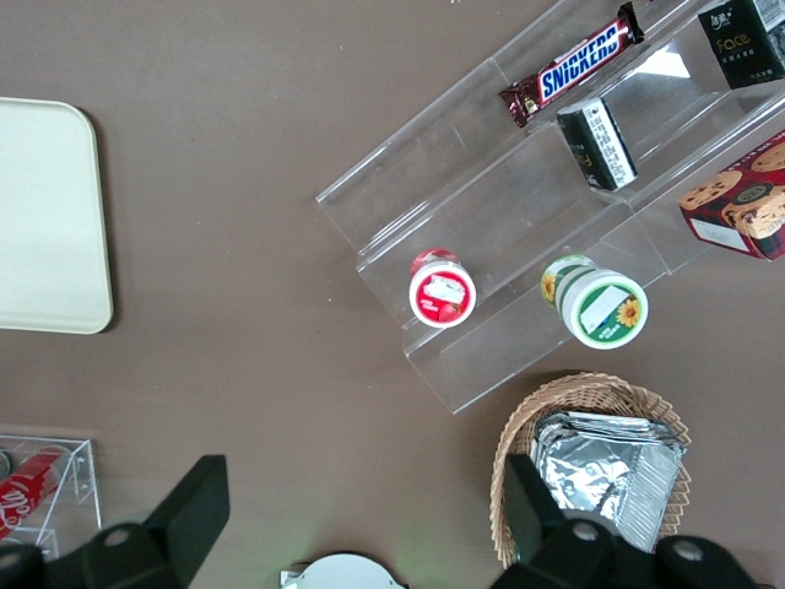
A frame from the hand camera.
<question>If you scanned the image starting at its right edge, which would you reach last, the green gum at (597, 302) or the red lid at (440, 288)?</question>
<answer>the red lid</answer>
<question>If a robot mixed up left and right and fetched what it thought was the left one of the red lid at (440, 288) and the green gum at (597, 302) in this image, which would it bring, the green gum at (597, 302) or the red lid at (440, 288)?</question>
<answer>the green gum</answer>
